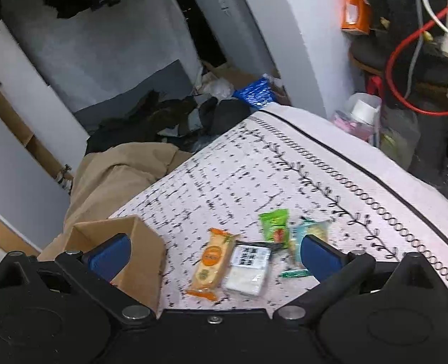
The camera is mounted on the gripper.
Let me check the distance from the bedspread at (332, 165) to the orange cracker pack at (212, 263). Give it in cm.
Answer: 22.0 cm
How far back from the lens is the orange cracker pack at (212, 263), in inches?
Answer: 13.1 in
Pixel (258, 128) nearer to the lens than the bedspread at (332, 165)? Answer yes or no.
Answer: no
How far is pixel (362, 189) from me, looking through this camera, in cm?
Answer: 31.5 cm
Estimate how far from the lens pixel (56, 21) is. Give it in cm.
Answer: 124.6 cm
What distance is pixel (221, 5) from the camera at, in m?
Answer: 1.105 m
